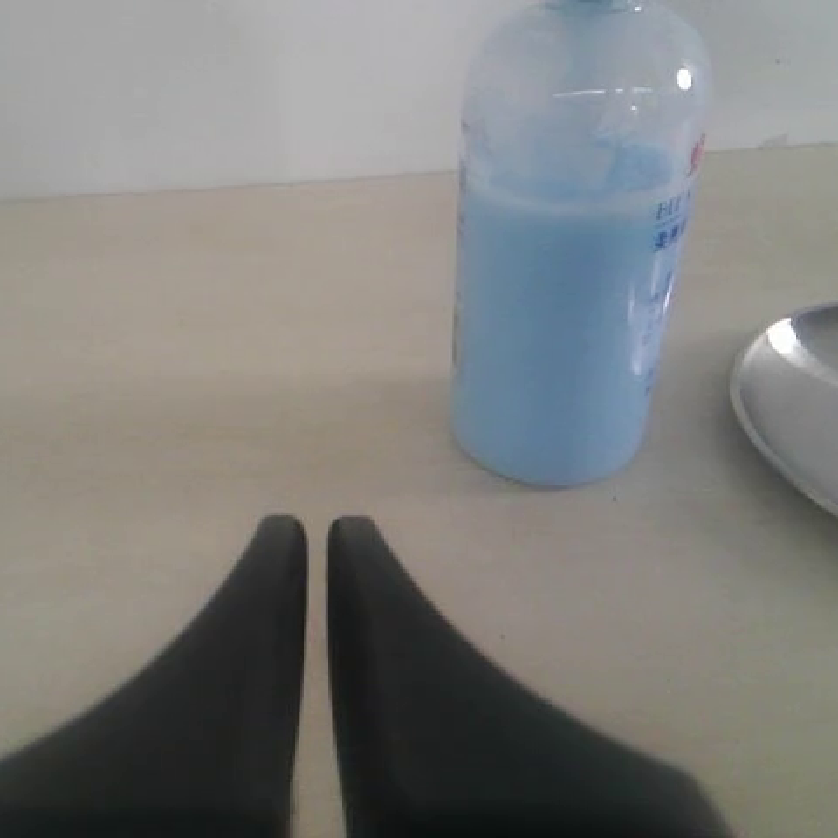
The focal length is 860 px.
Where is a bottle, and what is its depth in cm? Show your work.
Position in the image: (571, 262)
Edge pixels: (458, 230), (680, 252)
Size in the image = sqrt((680 - 458)**2 + (252 - 230)**2) = 223 px
Actual size ~ 7.9 cm
Depth = focal length * actual size / size in the image = 860 * 7.9 / 223 = 30.5 cm
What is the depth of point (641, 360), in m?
0.34
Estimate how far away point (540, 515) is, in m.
0.35
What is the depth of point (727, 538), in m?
0.34
